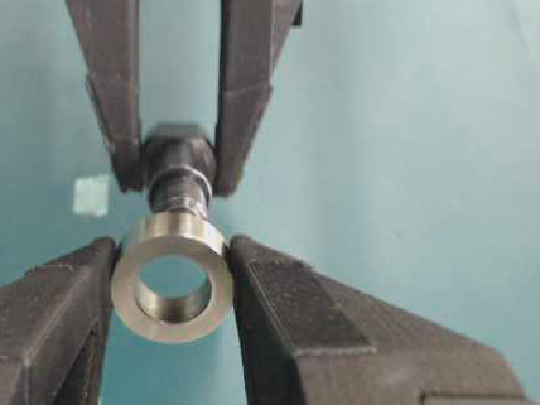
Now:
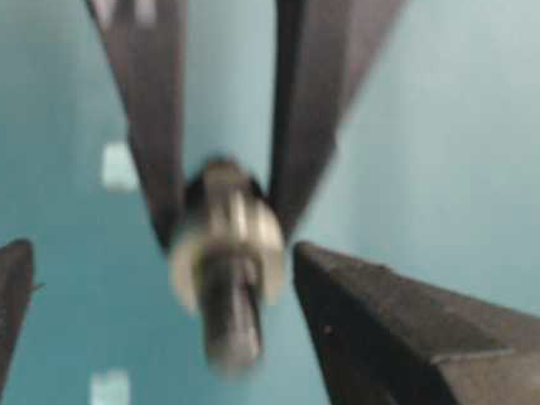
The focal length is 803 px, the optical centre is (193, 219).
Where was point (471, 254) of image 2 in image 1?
[454, 280]
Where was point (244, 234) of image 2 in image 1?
moved
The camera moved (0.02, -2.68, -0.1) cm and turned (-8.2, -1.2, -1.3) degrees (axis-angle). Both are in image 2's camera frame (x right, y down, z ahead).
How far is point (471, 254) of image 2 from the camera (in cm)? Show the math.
In image 1: (454, 280)
Lens distortion: small
Without the rotation = (454, 280) rotated by (8.2, 1.2, 1.3) degrees = (472, 171)
Shift in y = 171 - 254 = -83 px
Pixels from centre = 171 - 219 = -48 px
Depth = (focal length * move down - pixels from centre * move ahead) / shift = (803 * (-2.68) - (-48) * (-0.1)) / (-83) = (-2152.04 - 4.8) / (-83) = -2156.84 / (-83) = 26.0 cm
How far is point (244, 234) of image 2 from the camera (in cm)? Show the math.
In image 1: it moved, so can't triangulate
Depth: about 13.9 cm
